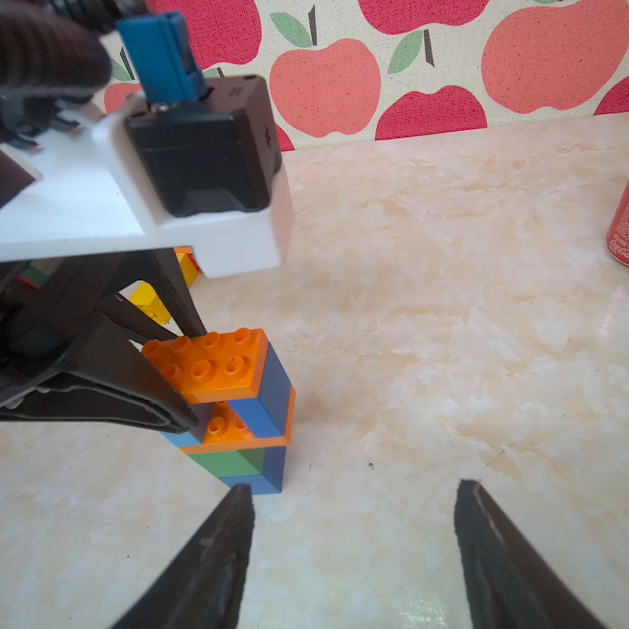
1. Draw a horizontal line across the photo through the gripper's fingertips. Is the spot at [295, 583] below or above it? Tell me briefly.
In the photo, the spot at [295, 583] is below the gripper's fingertips.
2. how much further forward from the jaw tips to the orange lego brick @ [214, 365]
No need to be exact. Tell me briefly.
Approx. 0.07 m.
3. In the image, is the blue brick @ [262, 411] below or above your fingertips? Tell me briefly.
In the image, the blue brick @ [262, 411] is above the fingertips.
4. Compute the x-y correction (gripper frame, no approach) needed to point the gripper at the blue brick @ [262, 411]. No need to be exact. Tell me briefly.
Go 0.04 m to the left and 0.03 m down.
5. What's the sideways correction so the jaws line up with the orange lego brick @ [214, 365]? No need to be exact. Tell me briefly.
I'd say 0.07 m to the left.
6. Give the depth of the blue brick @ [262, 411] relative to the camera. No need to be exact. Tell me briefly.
0.17 m from the camera.
